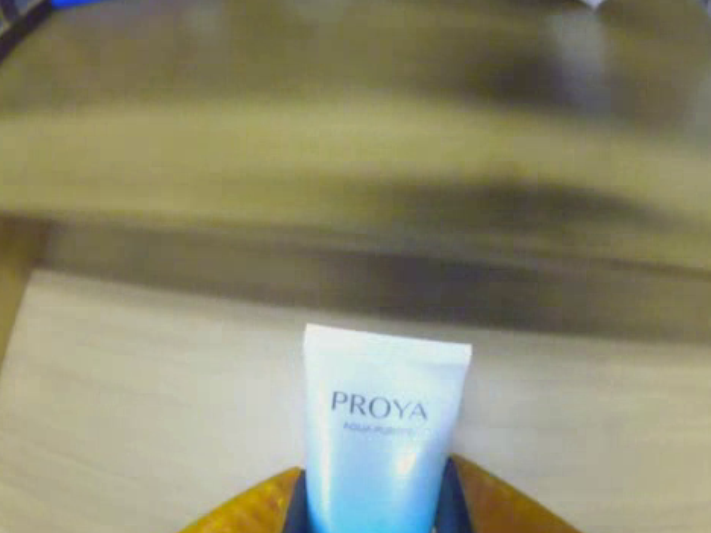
<question>depth from camera for the spot at pixel 369,119
(in meters) Number only.</question>
<answer>0.179</answer>
<question>Of the surface at 348,228 and the surface at 272,53, which one is farther from the camera?</question>
<answer>surface at 272,53</answer>
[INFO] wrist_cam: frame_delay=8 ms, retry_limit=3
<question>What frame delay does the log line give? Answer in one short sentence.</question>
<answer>The frame delay is 8 ms.</answer>
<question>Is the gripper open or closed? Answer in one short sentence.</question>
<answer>The gripper is closed around an object.</answer>
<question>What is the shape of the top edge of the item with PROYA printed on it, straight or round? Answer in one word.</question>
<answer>Straight</answer>
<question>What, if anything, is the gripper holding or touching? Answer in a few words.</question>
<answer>A white and blue tube</answer>
<question>How far is the surface at 82,186 from me, looking through this camera in meters? Number only.</question>
<answer>0.174</answer>
